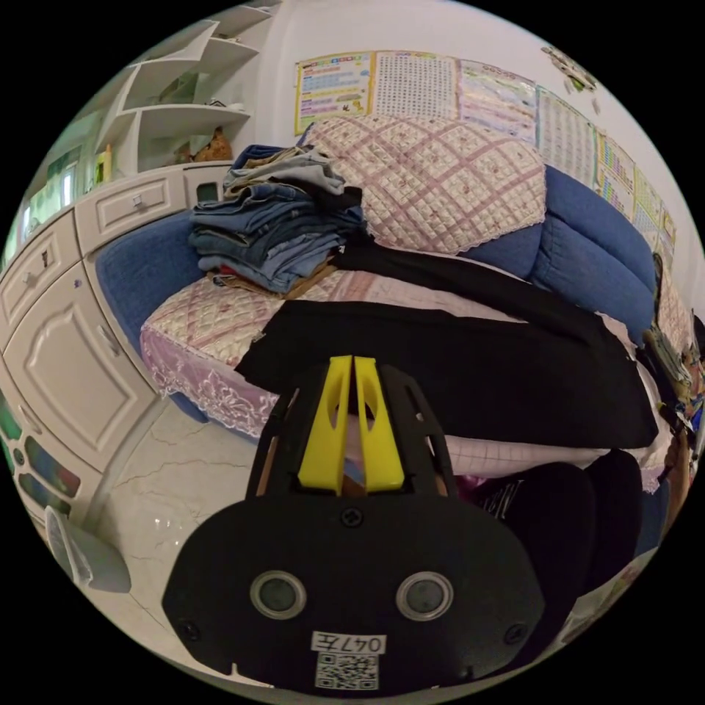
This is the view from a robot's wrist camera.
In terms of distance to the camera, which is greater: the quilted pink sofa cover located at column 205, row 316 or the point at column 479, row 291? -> Looks like the point at column 479, row 291.
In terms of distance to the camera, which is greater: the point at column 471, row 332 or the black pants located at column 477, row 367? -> Looks like the point at column 471, row 332.
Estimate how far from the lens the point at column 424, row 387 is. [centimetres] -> Somewhere near 33.1 centimetres.
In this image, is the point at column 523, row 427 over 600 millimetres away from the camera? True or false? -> False
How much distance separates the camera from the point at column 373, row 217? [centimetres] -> Looks like 82.4 centimetres.
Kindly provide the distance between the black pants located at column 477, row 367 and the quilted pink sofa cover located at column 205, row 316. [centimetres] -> Around 67.6 centimetres.
